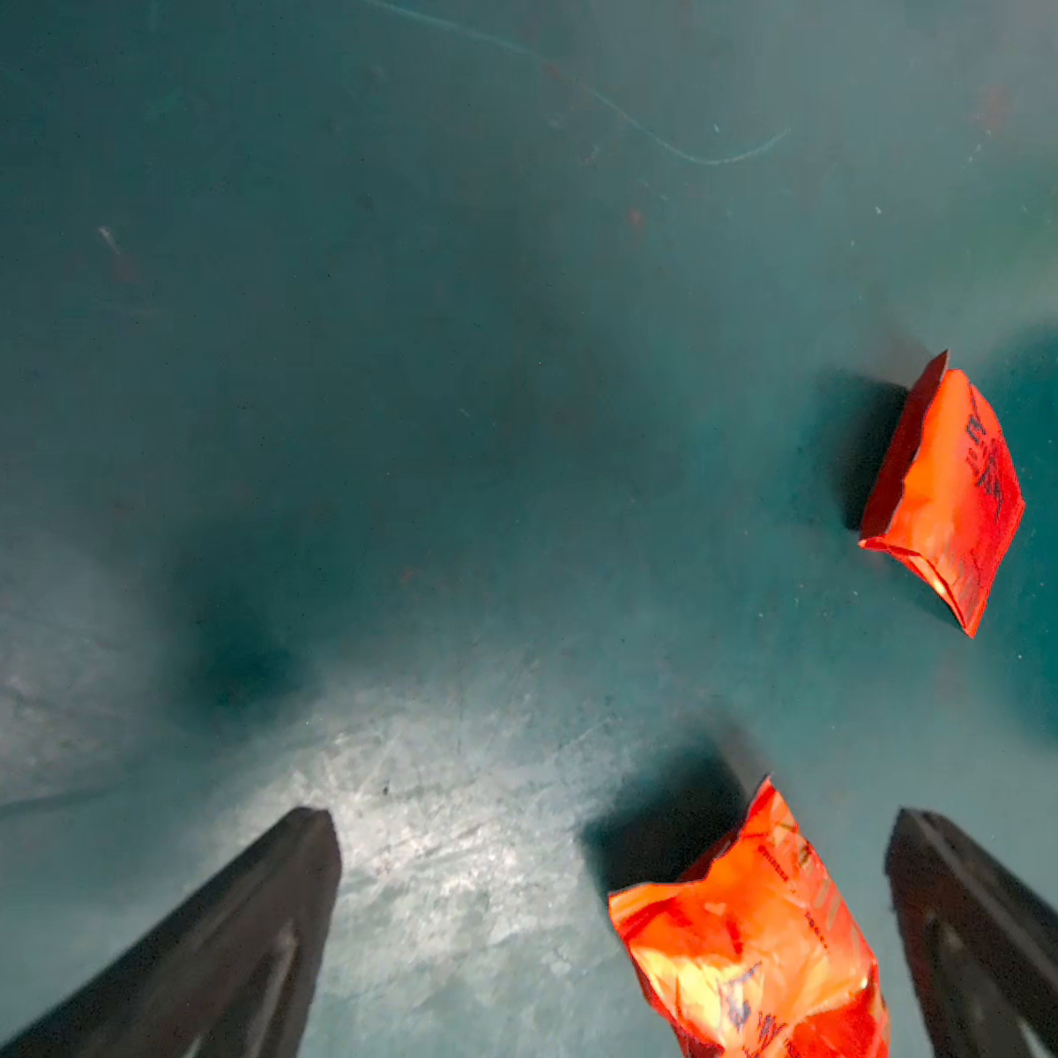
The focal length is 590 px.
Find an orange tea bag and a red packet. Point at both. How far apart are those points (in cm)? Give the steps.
Orange tea bag: at (750, 953), depth ≈ 14.5 cm
Red packet: at (944, 512), depth ≈ 17.2 cm
Difference across the image ≈ 11.9 cm
Depth difference = 17.2 - 14.5 = 2.7 cm
Distance = sqrt(difference across the image^2 + depth difference^2) = sqrt(11.9^2 + 2.7^2) = 12.2 cm
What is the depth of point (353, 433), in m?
0.120
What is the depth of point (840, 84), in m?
0.171
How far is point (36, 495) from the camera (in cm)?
9.8
